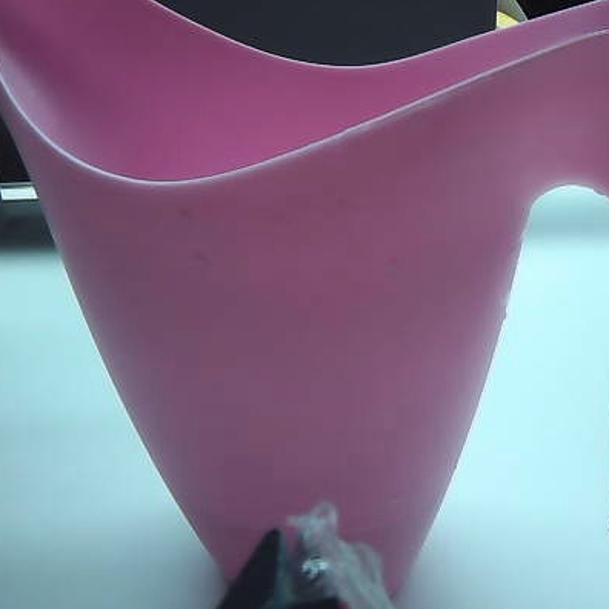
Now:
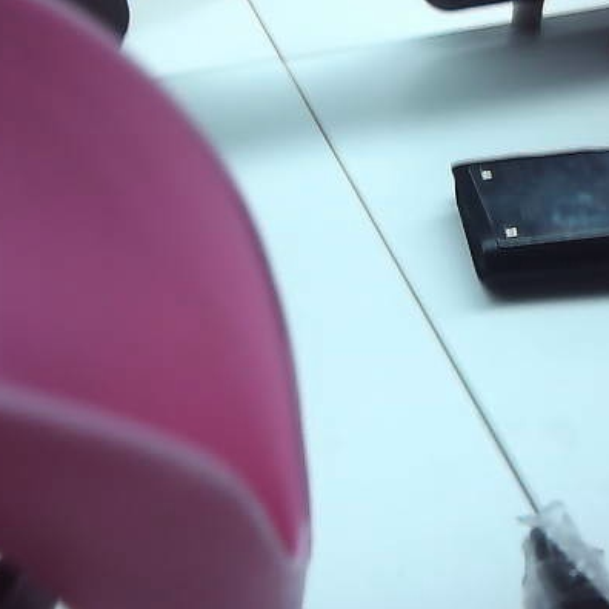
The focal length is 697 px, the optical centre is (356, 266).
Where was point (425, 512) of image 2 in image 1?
out of view
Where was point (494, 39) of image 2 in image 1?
out of view
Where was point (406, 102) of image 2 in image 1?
out of view
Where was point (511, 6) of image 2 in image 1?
out of view
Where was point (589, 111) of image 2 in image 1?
out of view
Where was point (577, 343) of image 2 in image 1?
out of view
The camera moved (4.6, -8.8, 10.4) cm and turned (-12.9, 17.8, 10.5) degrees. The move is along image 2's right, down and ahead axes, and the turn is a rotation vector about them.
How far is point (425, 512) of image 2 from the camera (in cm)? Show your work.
Same point in image 1: out of view, so can't triangulate
Depth ≈ 25.3 cm
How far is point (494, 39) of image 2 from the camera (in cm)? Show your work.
Same point in image 1: out of view, so can't triangulate
Depth ≈ 55.2 cm
